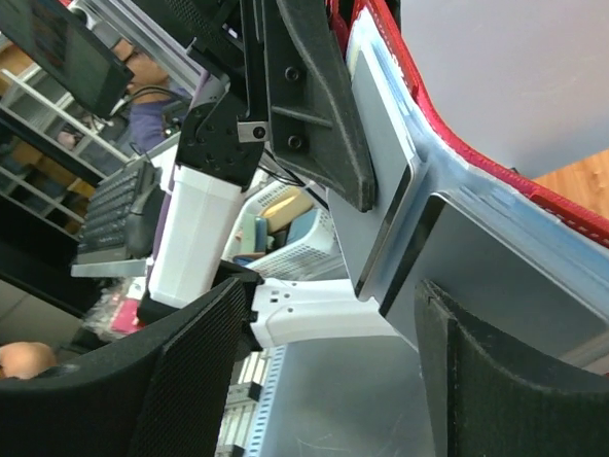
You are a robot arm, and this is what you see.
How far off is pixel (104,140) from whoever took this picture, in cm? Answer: 398.9cm, roughly.
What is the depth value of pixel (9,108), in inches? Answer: The depth is 149.1in.
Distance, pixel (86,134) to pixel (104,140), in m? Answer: About 0.151m apart.
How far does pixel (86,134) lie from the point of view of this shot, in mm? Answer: Its depth is about 3870mm.
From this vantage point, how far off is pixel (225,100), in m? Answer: Its depth is about 0.283m.
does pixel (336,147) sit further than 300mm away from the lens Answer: no
